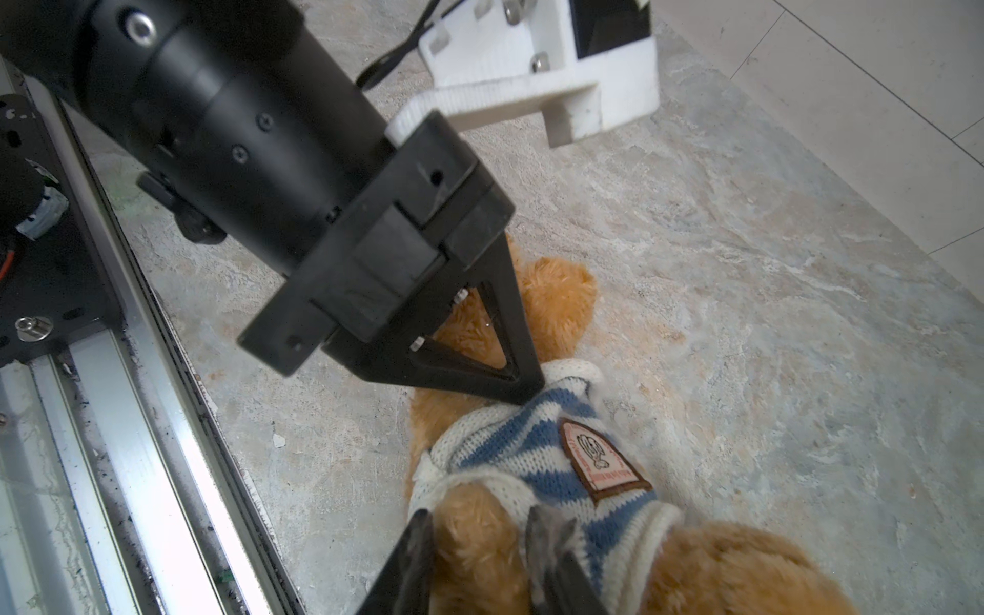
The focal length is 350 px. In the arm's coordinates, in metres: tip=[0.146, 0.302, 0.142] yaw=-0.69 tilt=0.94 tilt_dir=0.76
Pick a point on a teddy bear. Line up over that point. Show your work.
Teddy bear: at (479, 571)
Going straight down, the gripper lands at: (469, 528)
Gap right in the image ≈ 0.003 m
Gap up in the image ≈ -0.008 m
Image right, in the arm's axes = (cos(yaw), sin(yaw)) = (cos(-0.69), sin(-0.69)) = (0.771, -0.637)
Image up, in the arm's axes = (-sin(yaw), cos(yaw)) = (0.637, 0.771)
Move = gap right × image right + gap up × image up = 0.003 × (0.771, -0.637) + (-0.008) × (0.637, 0.771) = (-0.003, -0.008) m
Goal = tip + move = (0.146, 0.302) + (-0.003, -0.008) = (0.143, 0.294) m
Length of the move = √((-0.003)² + (-0.008)²) = 0.009 m
Lined up already (within 0.02 m)? 0.009 < 0.02, so yes
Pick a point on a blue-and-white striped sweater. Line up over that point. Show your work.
Blue-and-white striped sweater: at (504, 449)
Going straight down, the gripper lands at: (469, 528)
Gap right in the image ≈ 0.018 m
Gap up in the image ≈ 0.024 m
Image right, in the arm's axes = (cos(yaw), sin(yaw)) = (cos(-0.69), sin(-0.69)) = (0.771, -0.637)
Image up, in the arm's axes = (-sin(yaw), cos(yaw)) = (0.637, 0.771)
Move = gap right × image right + gap up × image up = 0.018 × (0.771, -0.637) + 0.024 × (0.637, 0.771) = (0.029, 0.007) m
Goal = tip + move = (0.146, 0.302) + (0.029, 0.007) = (0.175, 0.309) m
Length of the move = √(0.029² + 0.007²) = 0.030 m
Lined up already (within 0.02 m)? 0.030 ≥ 0.02, so no
